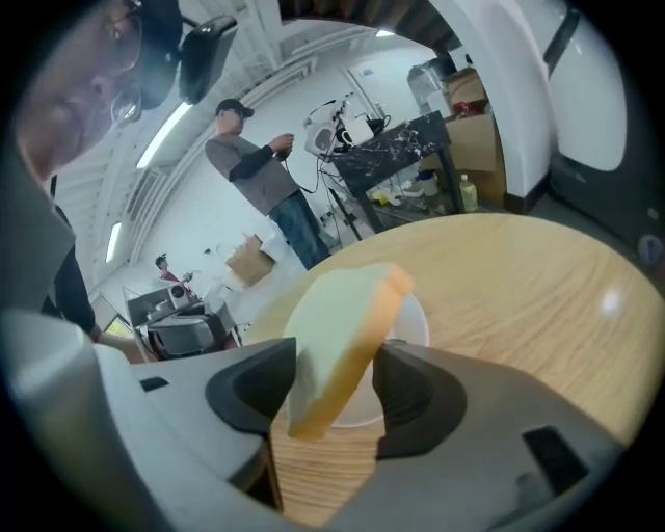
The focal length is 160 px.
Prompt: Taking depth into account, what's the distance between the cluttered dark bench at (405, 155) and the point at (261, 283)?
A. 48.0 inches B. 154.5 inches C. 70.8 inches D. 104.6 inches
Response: D

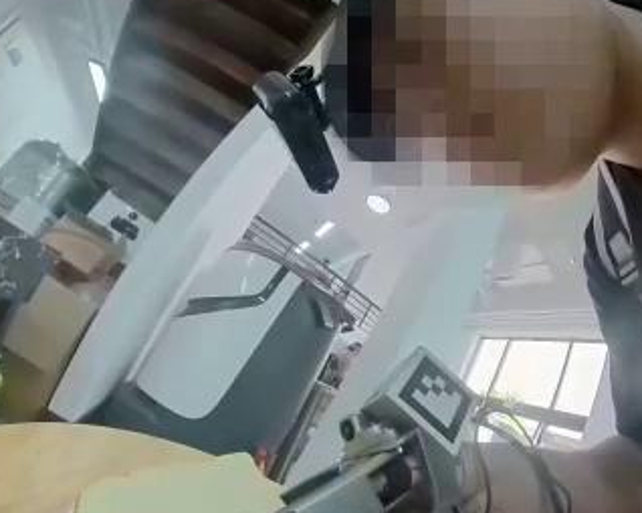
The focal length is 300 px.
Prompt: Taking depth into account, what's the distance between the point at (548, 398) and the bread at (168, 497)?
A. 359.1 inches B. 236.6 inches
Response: B

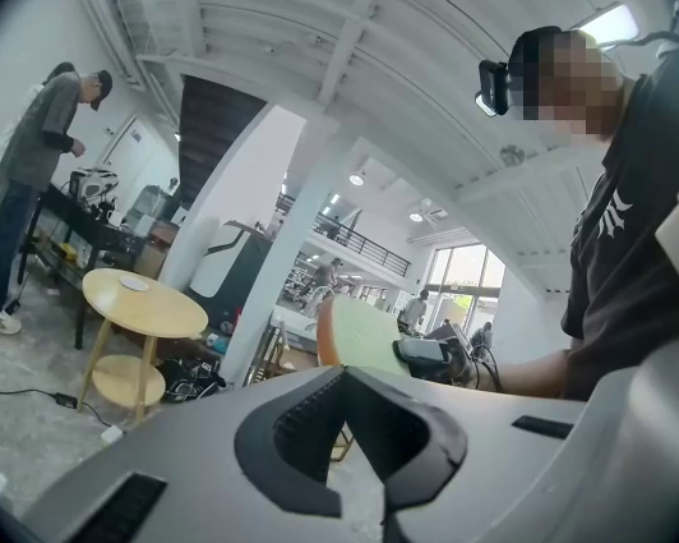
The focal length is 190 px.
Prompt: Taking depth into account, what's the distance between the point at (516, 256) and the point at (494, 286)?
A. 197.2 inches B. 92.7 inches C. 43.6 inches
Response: B

